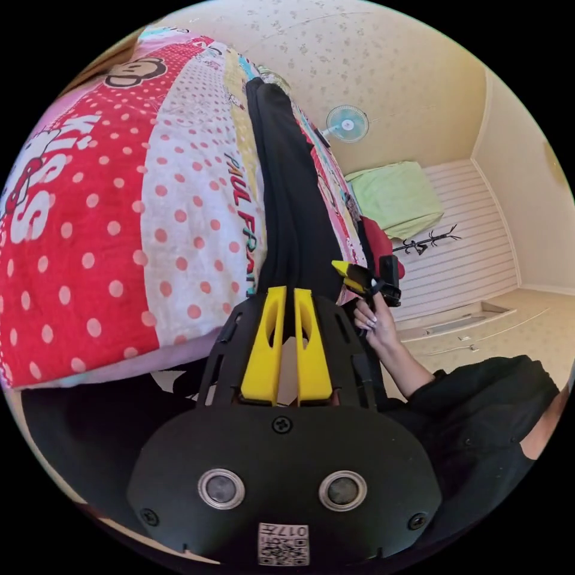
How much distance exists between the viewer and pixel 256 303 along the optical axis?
105 millimetres

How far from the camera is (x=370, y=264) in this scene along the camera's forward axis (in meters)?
0.777

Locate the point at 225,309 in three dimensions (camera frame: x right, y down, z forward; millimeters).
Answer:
(-43, 10, 108)

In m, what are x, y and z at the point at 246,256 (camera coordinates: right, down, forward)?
(-0.035, -0.030, 0.128)

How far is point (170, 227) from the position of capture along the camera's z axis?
83 mm

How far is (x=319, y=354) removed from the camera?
3.00 inches

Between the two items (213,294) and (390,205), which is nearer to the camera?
(213,294)

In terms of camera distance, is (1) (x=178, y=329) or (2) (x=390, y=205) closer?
(1) (x=178, y=329)

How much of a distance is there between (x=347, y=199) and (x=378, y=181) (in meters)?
1.376

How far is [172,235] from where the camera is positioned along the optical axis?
8.5 centimetres

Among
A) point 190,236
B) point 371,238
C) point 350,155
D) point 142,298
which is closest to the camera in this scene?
point 142,298

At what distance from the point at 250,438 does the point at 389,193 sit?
235.3 centimetres

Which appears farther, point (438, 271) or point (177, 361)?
point (438, 271)

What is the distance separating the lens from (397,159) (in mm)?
1462

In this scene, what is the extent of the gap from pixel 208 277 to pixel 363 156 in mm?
2275

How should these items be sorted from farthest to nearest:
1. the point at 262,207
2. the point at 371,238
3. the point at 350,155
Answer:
the point at 350,155 → the point at 371,238 → the point at 262,207

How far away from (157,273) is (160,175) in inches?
2.70

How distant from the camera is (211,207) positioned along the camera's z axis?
0.108m

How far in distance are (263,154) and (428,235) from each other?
242.5 centimetres

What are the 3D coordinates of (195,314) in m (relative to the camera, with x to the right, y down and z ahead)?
(-0.057, 0.012, 0.092)

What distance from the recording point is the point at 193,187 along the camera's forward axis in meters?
0.096

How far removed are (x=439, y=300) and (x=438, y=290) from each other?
0.483 feet

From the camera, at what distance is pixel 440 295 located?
5.716 feet
